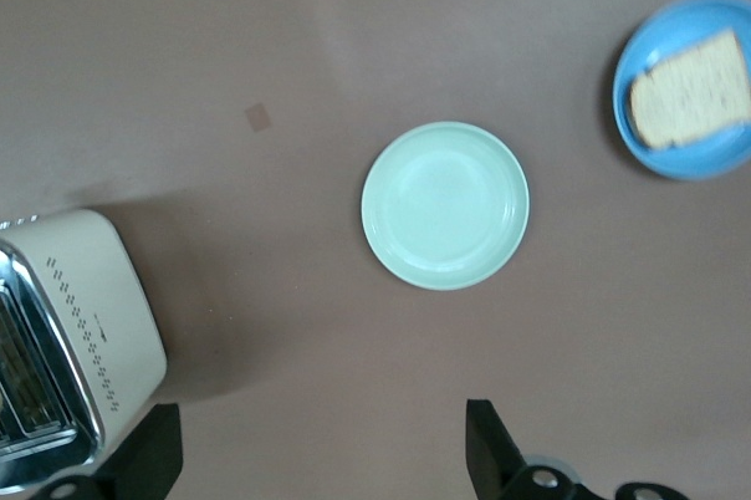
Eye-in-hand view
Prompt: Suppose the toaster moved straight down the image without any sideways drift. Would it end up in the right half of the frame?
Response: no

Prompt: Which direction, right or left, do you sweep the toaster to get it closer to the gripper, as the camera sees it?
Response: right

